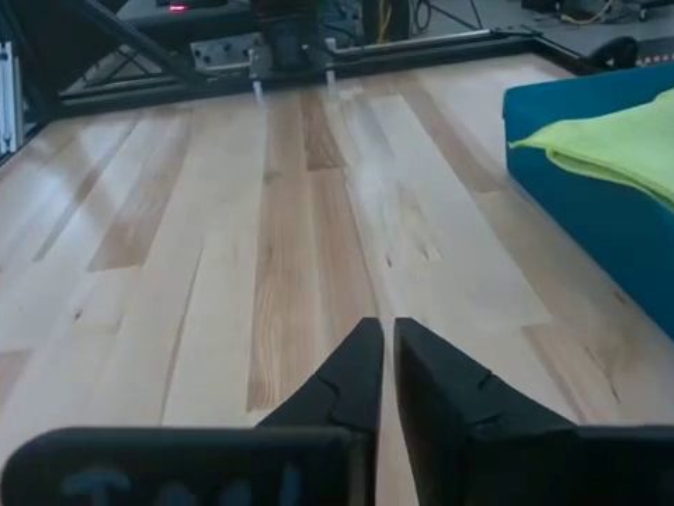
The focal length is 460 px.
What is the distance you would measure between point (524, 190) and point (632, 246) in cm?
13.6

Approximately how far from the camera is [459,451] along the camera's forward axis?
0.060m

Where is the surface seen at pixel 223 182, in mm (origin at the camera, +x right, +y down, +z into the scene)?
(-110, -69, 445)

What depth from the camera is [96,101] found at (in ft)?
2.194

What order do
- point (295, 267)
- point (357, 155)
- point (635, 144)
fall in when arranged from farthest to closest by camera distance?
point (357, 155) > point (295, 267) > point (635, 144)

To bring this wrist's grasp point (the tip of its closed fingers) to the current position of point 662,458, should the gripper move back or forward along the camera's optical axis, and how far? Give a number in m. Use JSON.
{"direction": "back", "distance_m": 0.074}

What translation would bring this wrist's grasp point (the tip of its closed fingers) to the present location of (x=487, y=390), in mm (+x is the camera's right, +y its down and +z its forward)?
(11, 1, -41)

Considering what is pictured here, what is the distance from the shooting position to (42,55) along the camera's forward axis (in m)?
0.641

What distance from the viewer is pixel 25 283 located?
346 mm

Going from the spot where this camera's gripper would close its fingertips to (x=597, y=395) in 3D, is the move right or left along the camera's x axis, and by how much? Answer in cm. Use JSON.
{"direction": "right", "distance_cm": 11.3}

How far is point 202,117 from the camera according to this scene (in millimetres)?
608

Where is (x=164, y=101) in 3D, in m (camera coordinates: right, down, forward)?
(-0.254, -0.222, 0.674)

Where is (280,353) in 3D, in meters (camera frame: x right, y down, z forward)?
(-0.032, 0.057, 0.260)

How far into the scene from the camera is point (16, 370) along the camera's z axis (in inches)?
10.73

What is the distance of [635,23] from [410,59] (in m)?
4.344

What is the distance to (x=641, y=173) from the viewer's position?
9.05 inches

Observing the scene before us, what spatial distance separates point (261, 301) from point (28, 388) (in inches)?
5.53

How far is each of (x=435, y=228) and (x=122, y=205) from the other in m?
0.289

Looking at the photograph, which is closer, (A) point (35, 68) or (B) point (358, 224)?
(B) point (358, 224)

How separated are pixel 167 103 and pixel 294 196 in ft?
1.258

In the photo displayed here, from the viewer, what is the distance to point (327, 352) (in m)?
0.257

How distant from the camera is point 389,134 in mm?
491

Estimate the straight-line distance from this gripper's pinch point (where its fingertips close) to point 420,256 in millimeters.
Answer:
213

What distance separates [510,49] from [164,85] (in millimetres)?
520

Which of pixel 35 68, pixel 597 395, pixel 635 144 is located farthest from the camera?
pixel 35 68

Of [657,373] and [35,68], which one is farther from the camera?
[35,68]

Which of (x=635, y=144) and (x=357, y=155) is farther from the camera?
(x=357, y=155)
